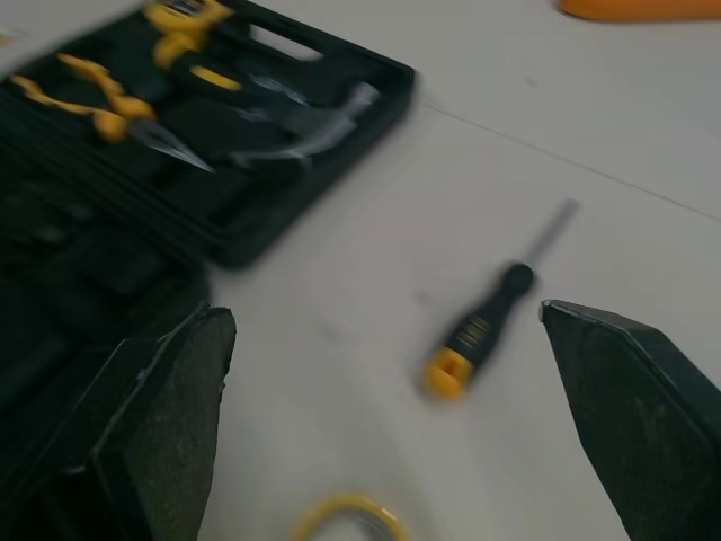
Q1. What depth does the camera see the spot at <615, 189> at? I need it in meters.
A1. Approximately 0.280m.

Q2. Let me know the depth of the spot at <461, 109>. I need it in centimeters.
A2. That's 32.2cm.

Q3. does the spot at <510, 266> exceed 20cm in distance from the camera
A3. yes

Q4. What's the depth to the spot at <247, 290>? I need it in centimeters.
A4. 23.7cm, roughly.

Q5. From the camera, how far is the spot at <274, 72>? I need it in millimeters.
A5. About 311mm.

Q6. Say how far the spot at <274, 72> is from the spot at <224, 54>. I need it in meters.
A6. About 0.051m, straight-line.

